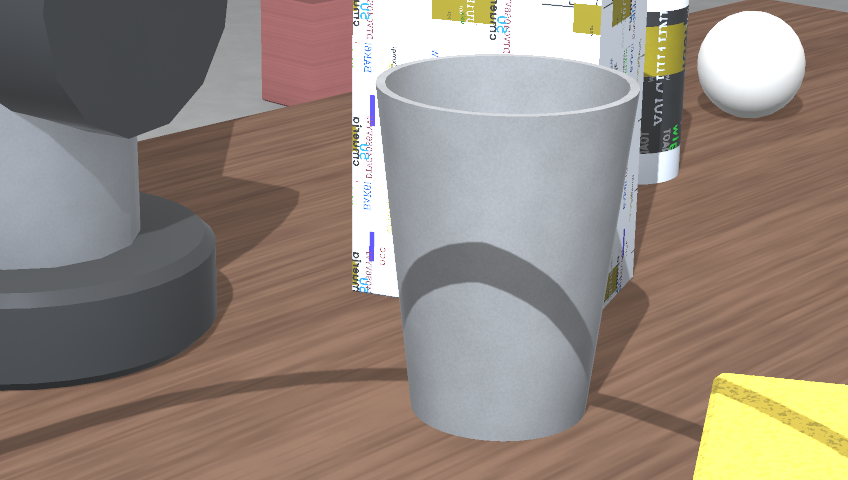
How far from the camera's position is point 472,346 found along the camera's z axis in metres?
0.569

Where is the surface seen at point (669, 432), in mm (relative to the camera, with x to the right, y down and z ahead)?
(80, 62, 591)

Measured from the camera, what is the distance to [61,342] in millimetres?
609

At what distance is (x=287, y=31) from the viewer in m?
3.381

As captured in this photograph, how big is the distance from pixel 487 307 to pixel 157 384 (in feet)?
0.423

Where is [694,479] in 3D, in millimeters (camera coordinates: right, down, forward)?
(73, 65, 491)

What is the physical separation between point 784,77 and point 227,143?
0.290 metres

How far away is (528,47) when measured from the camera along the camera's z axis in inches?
25.74

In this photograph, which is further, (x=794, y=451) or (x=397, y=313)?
(x=397, y=313)

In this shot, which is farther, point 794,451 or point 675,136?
point 675,136

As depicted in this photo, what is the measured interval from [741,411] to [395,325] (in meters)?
0.181

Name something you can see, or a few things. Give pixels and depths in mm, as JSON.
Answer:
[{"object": "ball", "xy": [751, 64], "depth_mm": 943}]

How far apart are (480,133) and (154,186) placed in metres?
0.334

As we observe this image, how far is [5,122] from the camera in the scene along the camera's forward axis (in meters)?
0.610

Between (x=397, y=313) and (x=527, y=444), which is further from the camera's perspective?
(x=397, y=313)

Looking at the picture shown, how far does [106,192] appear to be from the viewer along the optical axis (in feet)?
2.085

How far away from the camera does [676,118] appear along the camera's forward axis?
0.856 m

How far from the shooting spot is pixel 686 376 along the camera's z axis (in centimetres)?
63.5
